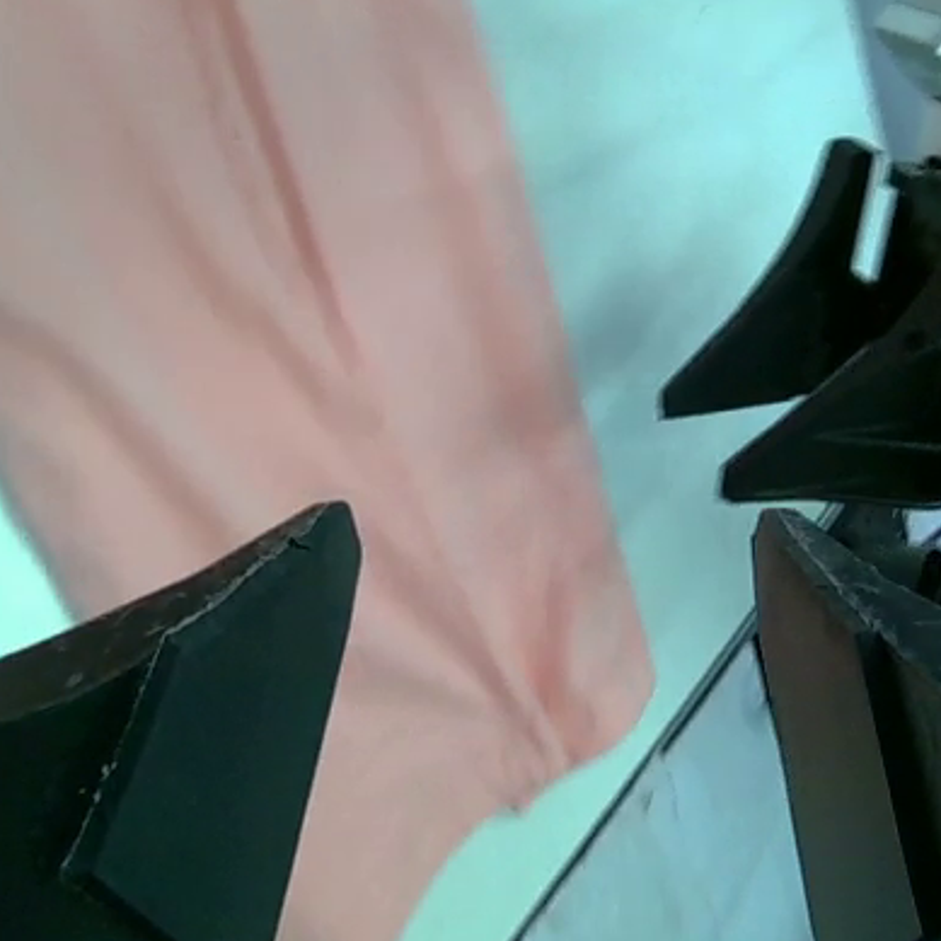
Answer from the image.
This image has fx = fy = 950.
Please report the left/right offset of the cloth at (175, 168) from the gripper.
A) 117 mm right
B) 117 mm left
B) 117 mm left
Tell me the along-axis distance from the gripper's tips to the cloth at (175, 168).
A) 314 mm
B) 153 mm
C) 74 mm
B) 153 mm
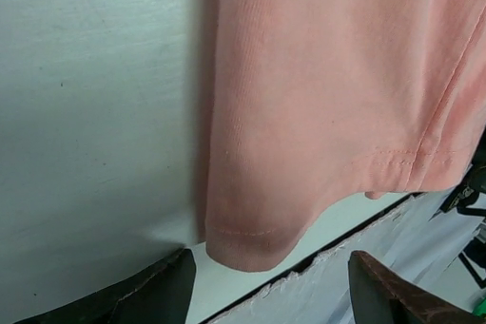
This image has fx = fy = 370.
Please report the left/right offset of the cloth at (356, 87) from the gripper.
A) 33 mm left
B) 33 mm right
B) 33 mm right
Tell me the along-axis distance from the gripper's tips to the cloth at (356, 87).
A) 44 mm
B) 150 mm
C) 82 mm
A) 44 mm
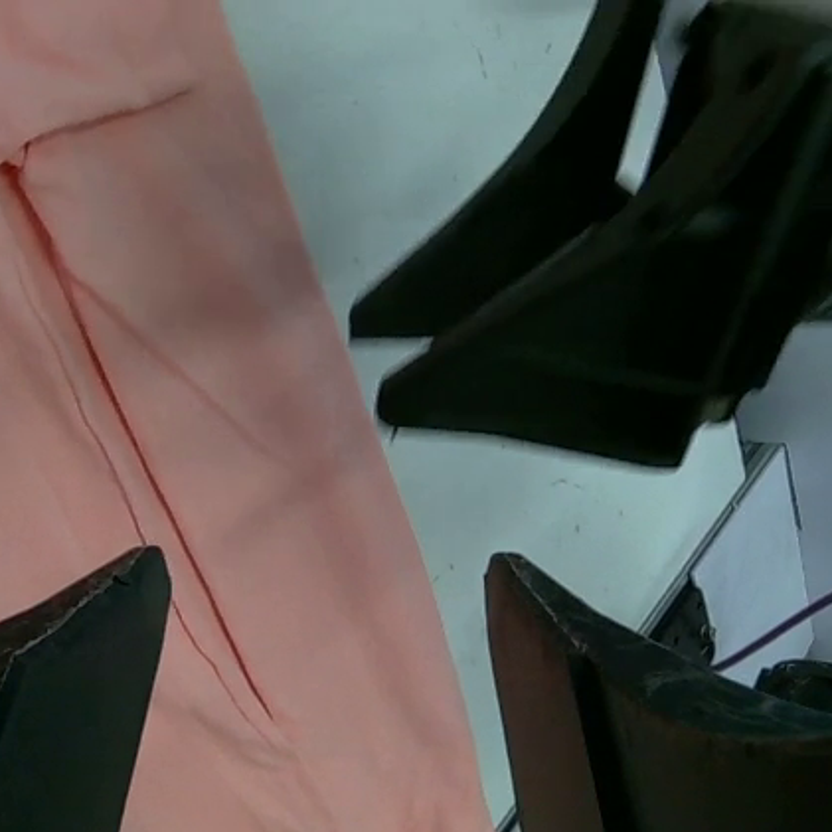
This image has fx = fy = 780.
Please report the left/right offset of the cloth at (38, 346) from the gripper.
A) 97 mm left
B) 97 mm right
A) 97 mm left
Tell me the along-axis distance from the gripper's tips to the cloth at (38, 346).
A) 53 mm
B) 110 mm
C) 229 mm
B) 110 mm
